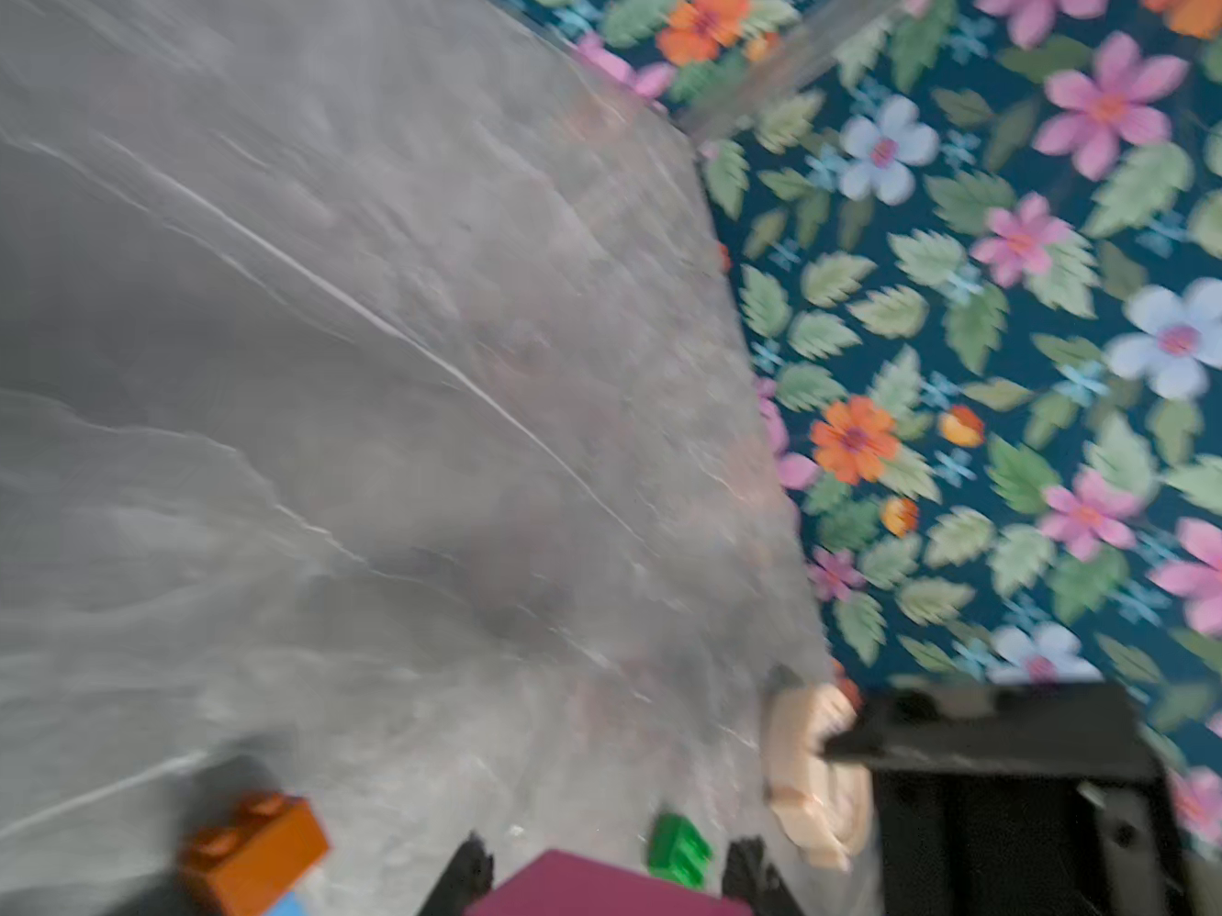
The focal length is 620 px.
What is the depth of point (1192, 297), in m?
0.514
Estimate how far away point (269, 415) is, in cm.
24.8
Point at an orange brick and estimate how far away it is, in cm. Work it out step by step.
Position in the image: (246, 864)
Edges: (230, 825), (288, 893)
Size in the image = √((288 - 230)² + (893 - 825)²) = 89 px
True size ≈ 2.7 cm
Distance from the camera = focal length · true size / size in the image = 620 · 2.7 / 89 = 18.8 cm
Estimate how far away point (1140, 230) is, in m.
0.522
